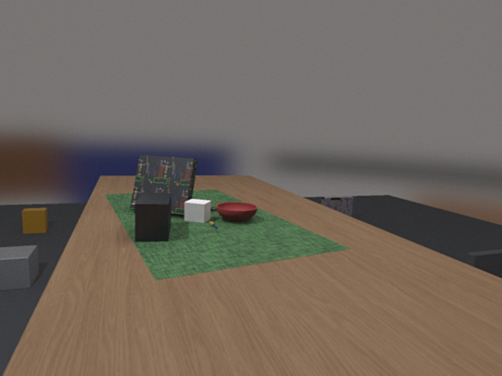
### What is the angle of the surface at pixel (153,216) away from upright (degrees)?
Approx. 0°.

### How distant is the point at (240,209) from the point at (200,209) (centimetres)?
Approx. 11.3 cm.

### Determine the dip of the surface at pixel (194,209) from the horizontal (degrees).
Approx. 90°.

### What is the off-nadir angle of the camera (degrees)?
Approx. 81°.

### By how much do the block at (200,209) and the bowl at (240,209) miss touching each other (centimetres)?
Approx. 1.2 cm.

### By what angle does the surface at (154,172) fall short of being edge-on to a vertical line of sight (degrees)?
Approx. 21°.

